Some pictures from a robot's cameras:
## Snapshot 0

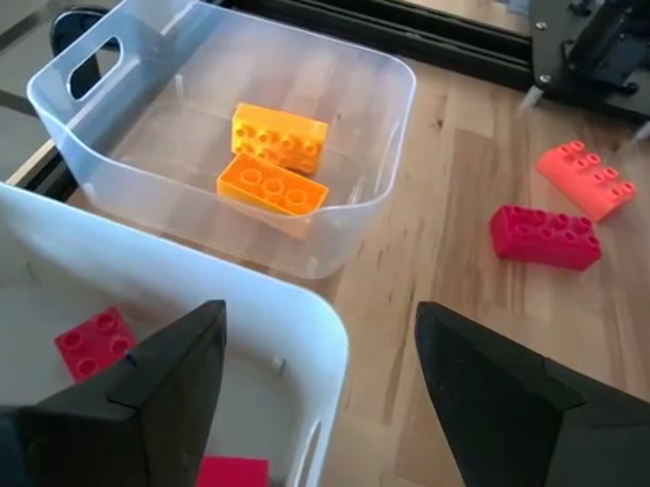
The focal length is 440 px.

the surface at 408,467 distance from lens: 21.5 cm
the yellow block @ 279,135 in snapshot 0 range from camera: 29.2 cm
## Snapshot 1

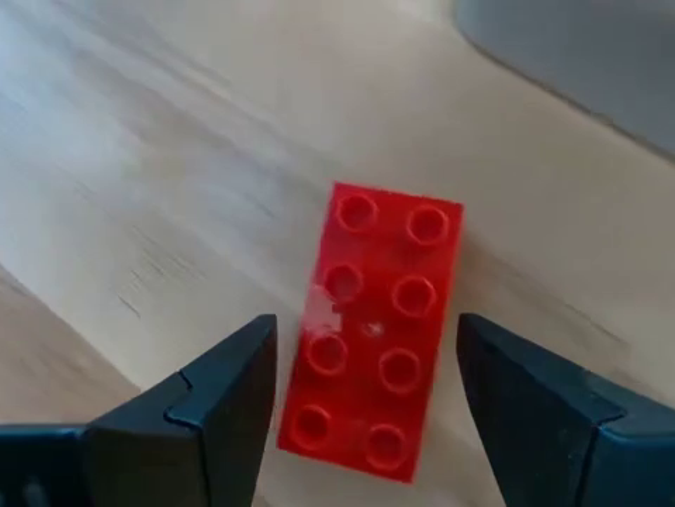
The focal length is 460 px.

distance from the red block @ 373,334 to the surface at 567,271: 5.8 cm
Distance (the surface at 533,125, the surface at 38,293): 15.5 cm
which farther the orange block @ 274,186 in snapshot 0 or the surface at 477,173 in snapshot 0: The surface at 477,173 in snapshot 0
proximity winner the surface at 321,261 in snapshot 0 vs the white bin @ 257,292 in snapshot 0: The white bin @ 257,292 in snapshot 0
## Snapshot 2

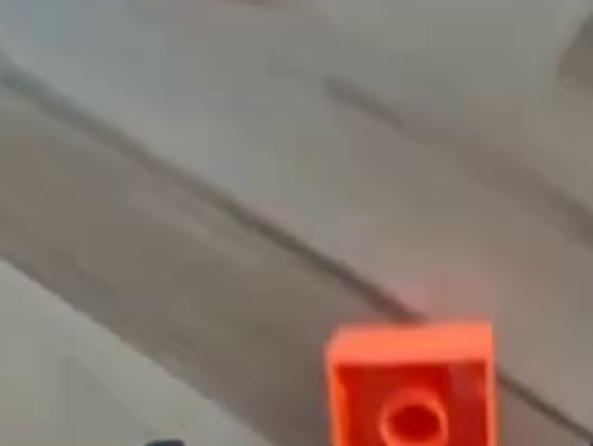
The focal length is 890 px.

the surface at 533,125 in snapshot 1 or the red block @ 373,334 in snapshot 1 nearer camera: The red block @ 373,334 in snapshot 1
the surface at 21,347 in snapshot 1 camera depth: 13.6 cm
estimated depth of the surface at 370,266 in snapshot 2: 19.2 cm
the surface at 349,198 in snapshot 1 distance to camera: 11.0 cm
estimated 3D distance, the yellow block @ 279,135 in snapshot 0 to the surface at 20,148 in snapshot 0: 145.3 cm
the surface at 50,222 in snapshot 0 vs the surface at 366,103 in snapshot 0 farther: The surface at 366,103 in snapshot 0
